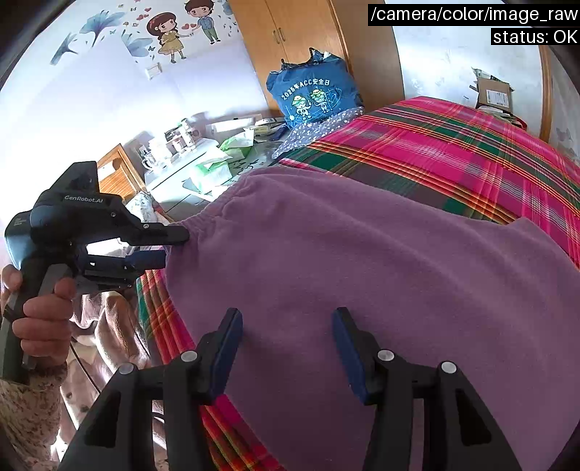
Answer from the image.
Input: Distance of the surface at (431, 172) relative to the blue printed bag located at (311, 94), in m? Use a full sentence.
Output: From the blue printed bag located at (311, 94) to the surface at (431, 172) it is 0.585 meters.
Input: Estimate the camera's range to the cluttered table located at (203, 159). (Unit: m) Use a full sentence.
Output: The cluttered table located at (203, 159) has a depth from the camera of 0.595 meters.
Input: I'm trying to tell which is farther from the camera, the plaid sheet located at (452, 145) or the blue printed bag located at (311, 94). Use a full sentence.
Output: Between the plaid sheet located at (452, 145) and the blue printed bag located at (311, 94), the greater distance from the camera belongs to the blue printed bag.
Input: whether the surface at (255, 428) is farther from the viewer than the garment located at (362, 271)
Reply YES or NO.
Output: NO
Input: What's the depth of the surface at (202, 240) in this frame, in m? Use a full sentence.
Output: From the lens, the surface at (202, 240) is about 0.184 meters away.
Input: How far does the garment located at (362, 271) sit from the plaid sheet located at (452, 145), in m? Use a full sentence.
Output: The plaid sheet located at (452, 145) and the garment located at (362, 271) sit about 0.265 meters from each other.
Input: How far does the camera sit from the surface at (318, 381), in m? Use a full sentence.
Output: The surface at (318, 381) sits 0.101 meters from the camera.
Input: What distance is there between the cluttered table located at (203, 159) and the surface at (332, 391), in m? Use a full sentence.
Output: Between the cluttered table located at (203, 159) and the surface at (332, 391), the distance is 0.675 meters.
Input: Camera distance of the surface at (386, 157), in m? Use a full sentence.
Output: The surface at (386, 157) sits 0.233 meters from the camera.
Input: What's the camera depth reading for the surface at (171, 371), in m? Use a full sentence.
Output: The surface at (171, 371) is at a depth of 0.064 meters.
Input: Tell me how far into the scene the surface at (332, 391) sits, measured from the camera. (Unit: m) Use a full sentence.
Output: From the lens, the surface at (332, 391) is about 0.096 meters away.
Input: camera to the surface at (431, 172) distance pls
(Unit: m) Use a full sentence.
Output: The camera's distance to the surface at (431, 172) comes out to 0.195 meters.
